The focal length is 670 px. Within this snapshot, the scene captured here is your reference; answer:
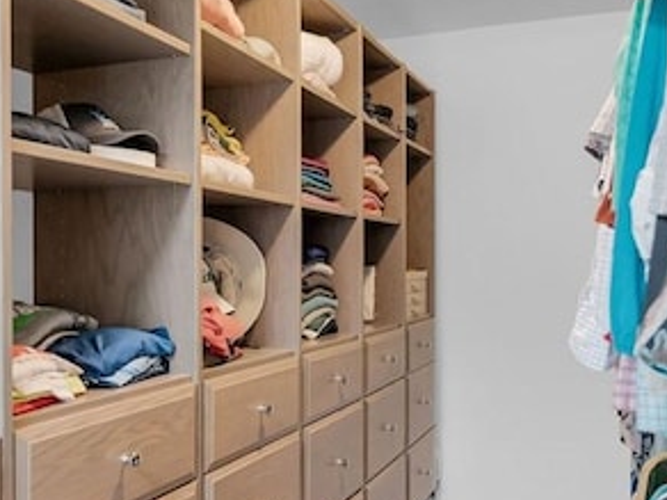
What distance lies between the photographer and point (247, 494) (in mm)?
1471

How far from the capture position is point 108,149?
50.0 inches

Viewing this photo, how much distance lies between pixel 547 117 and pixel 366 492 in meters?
1.75

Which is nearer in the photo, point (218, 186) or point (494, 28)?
point (218, 186)

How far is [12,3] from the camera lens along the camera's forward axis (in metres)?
1.13

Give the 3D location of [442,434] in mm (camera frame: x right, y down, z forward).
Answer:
(505, 858, 3037)

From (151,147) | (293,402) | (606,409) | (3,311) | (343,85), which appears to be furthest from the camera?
(606,409)

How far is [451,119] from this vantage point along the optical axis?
3.07m

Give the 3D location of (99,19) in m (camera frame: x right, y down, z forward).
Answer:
(-0.40, -0.39, 1.19)

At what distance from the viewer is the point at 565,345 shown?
281cm

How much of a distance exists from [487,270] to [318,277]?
114cm

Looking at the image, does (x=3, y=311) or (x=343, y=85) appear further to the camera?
(x=343, y=85)

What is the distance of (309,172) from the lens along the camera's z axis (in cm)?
202

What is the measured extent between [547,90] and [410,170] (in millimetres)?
677

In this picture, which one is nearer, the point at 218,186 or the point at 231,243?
the point at 218,186

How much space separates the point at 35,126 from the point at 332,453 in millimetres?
1232

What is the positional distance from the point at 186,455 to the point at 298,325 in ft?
1.94

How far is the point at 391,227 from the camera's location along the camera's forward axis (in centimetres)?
270

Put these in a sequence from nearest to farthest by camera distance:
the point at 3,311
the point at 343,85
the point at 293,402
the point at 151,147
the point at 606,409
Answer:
the point at 3,311 < the point at 151,147 < the point at 293,402 < the point at 343,85 < the point at 606,409

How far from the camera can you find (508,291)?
2.95m

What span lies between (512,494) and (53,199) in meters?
2.31

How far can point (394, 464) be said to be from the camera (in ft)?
8.12

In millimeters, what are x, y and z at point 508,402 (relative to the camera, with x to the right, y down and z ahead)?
(782, 685, 2927)
